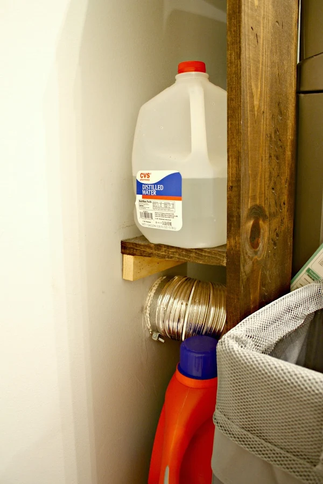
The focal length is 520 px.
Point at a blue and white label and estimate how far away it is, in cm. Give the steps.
Position in the image: (159, 199)
Edge pixels: (155, 170), (163, 229)
Size in pixels = sqrt((163 - 155)^2 + (229 - 170)^2) = 60 px
Actual size: about 8.6 cm
Distance = focal length * actual size / size in pixels = 520 * 8.6 / 60 = 74.5 cm
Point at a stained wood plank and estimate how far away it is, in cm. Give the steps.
Position in the image: (174, 251)
Edge pixels: (121, 246), (225, 258)
Size in pixels = sqrt((225 - 121)^2 + (258 - 246)^2) = 105 px
Actual size: about 15.2 cm
Distance = focal length * actual size / size in pixels = 520 * 15.2 / 105 = 75.3 cm
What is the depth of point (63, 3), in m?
0.67
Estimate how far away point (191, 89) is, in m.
0.73
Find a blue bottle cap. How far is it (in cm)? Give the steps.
Position in the image: (198, 357)
Edge pixels: (197, 379), (199, 336)
Size in pixels = sqrt((199 - 197)^2 + (379 - 336)^2) = 43 px
Actual size: about 6.4 cm
Distance = focal length * actual size / size in pixels = 520 * 6.4 / 43 = 77.4 cm
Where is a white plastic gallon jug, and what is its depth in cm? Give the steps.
Position in the image: (182, 162)
Edge pixels: (179, 246), (187, 62)
Size in pixels = sqrt((187 - 179)^2 + (246 - 62)^2) = 184 px
Actual size: about 26.4 cm
Distance = focal length * actual size / size in pixels = 520 * 26.4 / 184 = 74.6 cm
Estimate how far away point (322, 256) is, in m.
0.73
